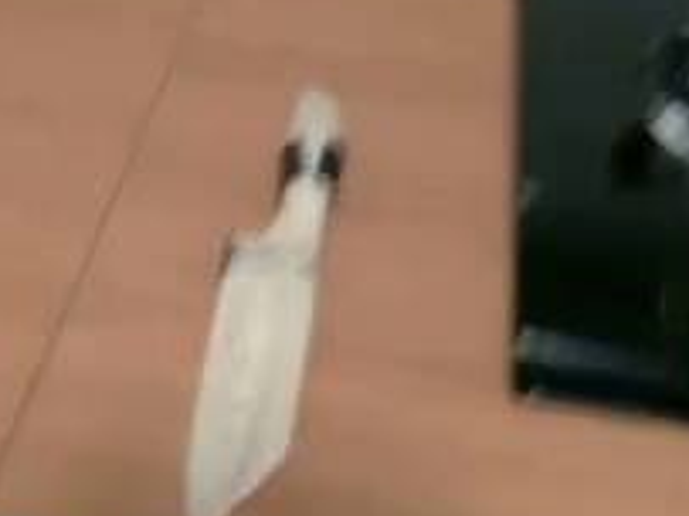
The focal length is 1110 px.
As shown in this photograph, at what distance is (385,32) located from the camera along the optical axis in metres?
0.613

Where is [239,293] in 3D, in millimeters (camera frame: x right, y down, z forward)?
(-45, 14, 451)

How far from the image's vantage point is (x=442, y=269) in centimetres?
49.3

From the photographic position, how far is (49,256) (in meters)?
0.466

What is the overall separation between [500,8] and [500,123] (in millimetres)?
103

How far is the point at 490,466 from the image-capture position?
0.424 meters

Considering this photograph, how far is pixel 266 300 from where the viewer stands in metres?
0.448

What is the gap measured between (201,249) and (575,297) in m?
0.160

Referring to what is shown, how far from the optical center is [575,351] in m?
0.468

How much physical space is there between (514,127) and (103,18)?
0.735 ft

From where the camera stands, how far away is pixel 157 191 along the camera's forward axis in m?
0.504

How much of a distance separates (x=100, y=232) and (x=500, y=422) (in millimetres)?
187

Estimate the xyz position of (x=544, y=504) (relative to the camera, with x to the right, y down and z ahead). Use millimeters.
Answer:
(70, 90, 417)

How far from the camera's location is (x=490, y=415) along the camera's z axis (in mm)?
442

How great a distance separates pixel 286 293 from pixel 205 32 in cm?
20.4

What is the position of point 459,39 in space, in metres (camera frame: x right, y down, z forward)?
(0.058, -0.117, 0.615)

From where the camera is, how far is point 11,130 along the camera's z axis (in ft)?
1.706

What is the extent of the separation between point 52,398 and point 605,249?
0.824 feet
